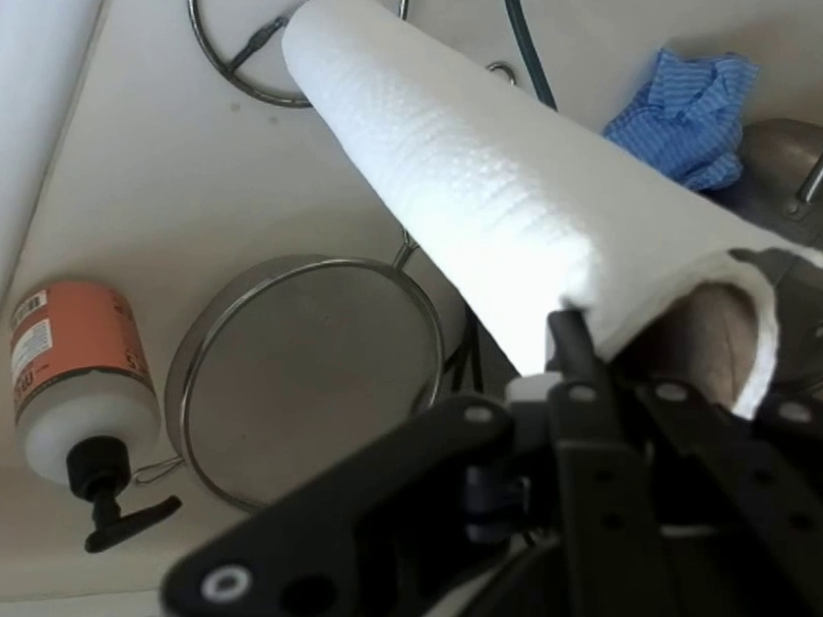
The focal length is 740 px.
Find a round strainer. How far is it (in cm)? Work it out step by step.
Pixel: (308, 361)
Opposite edges: (170, 440), (420, 287)
Apparent size = sqrt((420 - 170)^2 + (440 - 287)^2) = 293 px
Real size: about 20.1 cm
Depth = focal length * real size / apparent size = 740 * 20.1 / 293 = 50.8 cm
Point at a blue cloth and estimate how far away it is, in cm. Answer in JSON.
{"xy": [678, 130], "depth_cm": 57.1}
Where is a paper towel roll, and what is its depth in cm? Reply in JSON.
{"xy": [556, 229], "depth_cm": 16.6}
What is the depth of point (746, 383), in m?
0.161
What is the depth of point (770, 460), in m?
0.101
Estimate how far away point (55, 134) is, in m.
0.396
